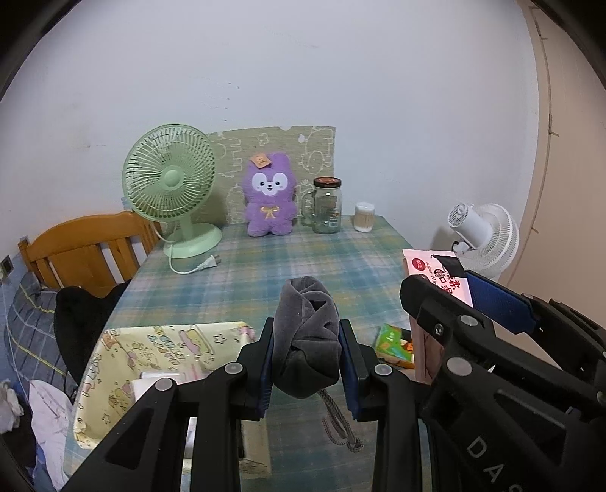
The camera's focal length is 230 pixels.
Taking depth into account, the yellow cartoon-print storage box at column 125, row 363 and the rolled grey velvet pouch at column 307, row 333 are 283mm apart.
From the look of it, the cotton-swab tub at column 364, row 217 is 605mm from the camera.
Of the green desk fan at column 171, row 182 and the point at column 251, row 130, the shallower in depth is the green desk fan at column 171, row 182.
The distance from the camera to the yellow cartoon-print storage box at column 125, row 363 comes out to 217mm.
Checking the purple plush toy at column 270, row 197 against the small green packet at column 392, row 344, the farther from the camera turns out to be the purple plush toy.
In the real scene, the purple plush toy at column 270, row 197 and the point at column 251, row 130 are separated by 204mm, point to point.
Of the two, the point at column 385, row 180 and the rolled grey velvet pouch at column 307, row 333, the one nearest the camera is the rolled grey velvet pouch at column 307, row 333.
